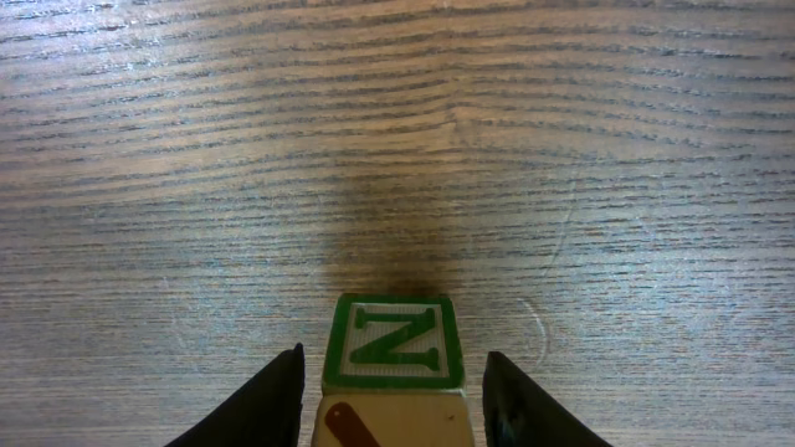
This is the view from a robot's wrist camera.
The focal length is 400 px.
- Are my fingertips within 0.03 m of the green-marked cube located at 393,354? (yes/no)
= yes
